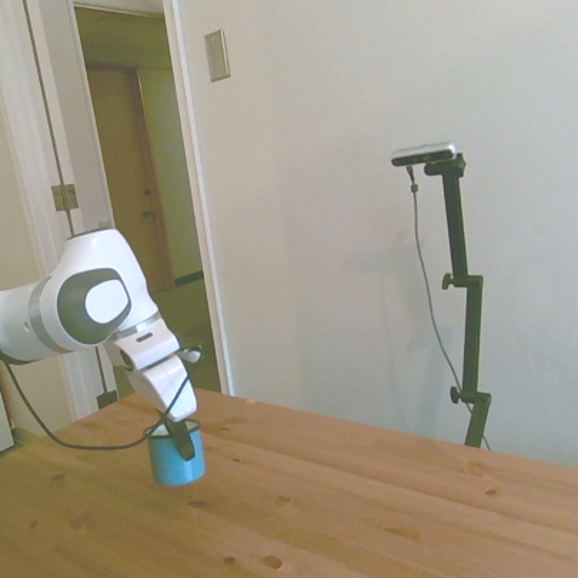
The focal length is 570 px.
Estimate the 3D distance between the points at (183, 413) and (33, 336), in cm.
20.2
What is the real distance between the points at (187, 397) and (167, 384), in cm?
3.1
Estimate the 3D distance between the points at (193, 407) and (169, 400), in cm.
3.4
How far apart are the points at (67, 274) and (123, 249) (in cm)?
9.3
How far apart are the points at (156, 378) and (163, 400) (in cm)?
2.8
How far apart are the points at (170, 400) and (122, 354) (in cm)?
8.9
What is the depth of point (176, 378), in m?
0.706
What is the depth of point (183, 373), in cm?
71.0
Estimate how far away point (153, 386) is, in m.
0.698
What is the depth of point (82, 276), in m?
0.655
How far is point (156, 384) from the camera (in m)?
0.697
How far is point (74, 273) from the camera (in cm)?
65.9
